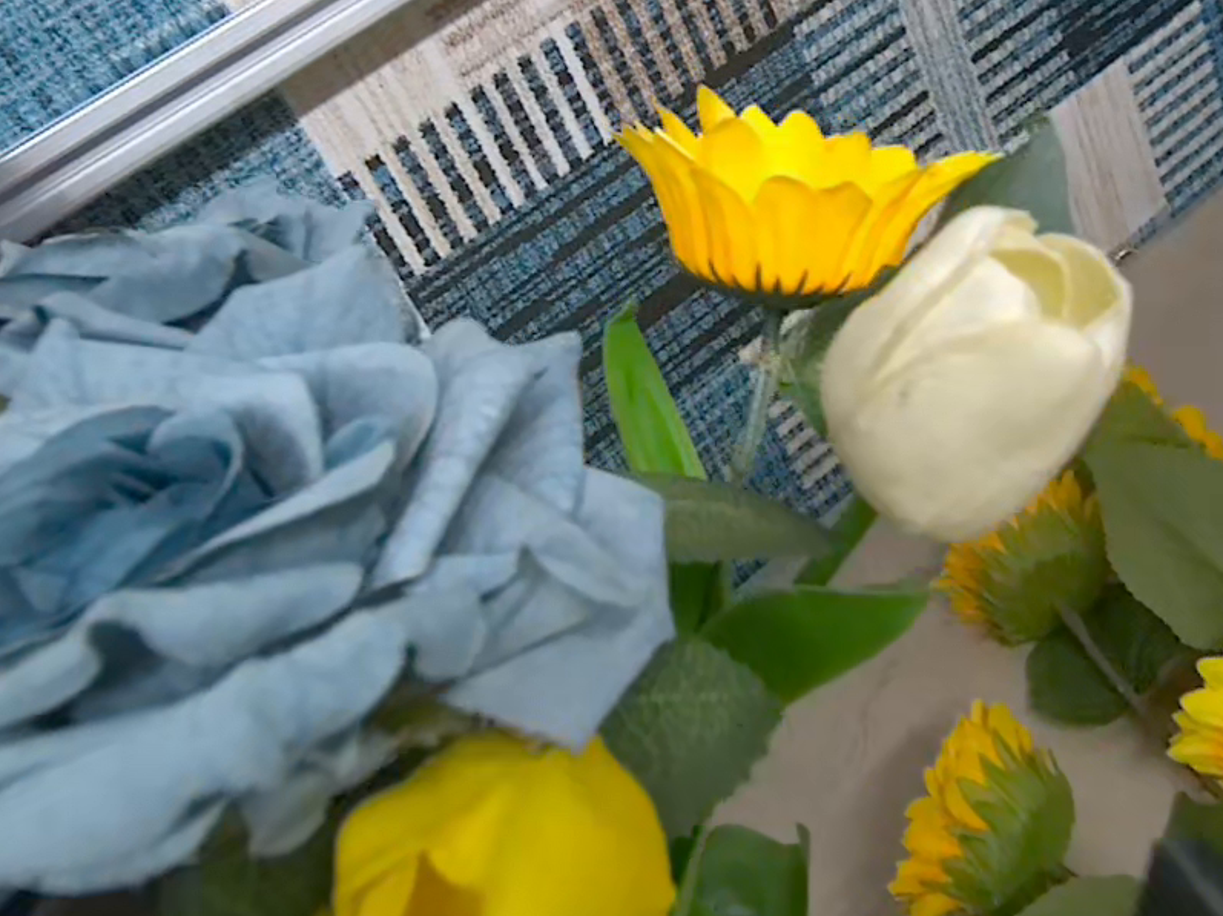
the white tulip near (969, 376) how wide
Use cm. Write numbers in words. Five centimetres
